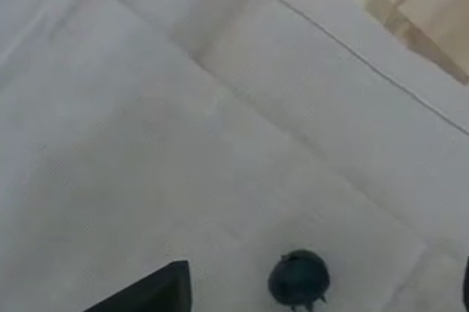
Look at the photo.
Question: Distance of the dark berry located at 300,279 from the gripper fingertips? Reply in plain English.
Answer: Straight-line range from the fingertips to the dark berry located at 300,279: 1.1 cm.

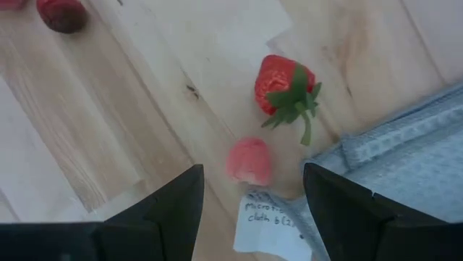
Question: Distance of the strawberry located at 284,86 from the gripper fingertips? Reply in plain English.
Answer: Straight-line range from the fingertips to the strawberry located at 284,86: 4.4 cm.

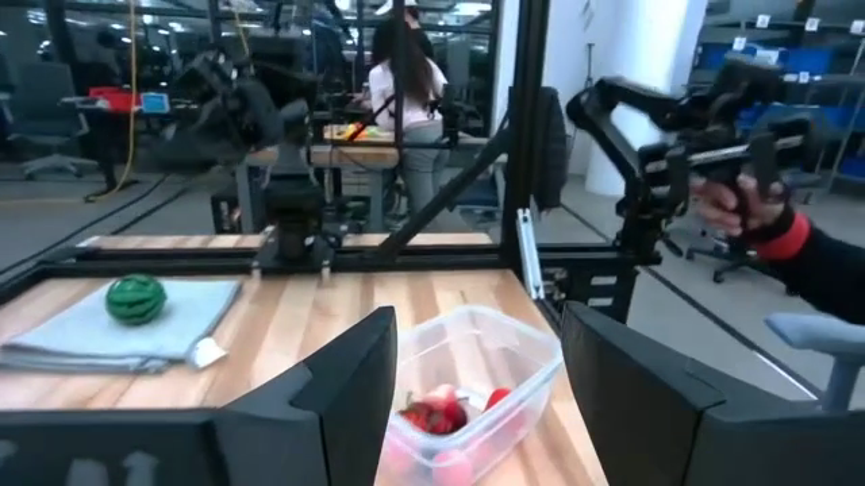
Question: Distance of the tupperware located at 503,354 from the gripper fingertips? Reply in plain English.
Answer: Straight-line range from the fingertips to the tupperware located at 503,354: 34.1 cm.

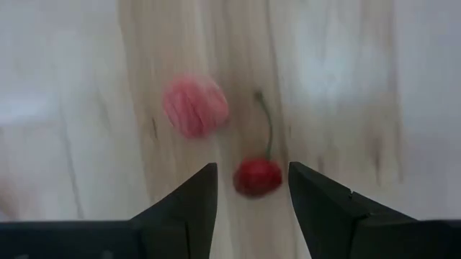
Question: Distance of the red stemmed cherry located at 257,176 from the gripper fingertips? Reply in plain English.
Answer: Straight-line range from the fingertips to the red stemmed cherry located at 257,176: 0.4 cm.

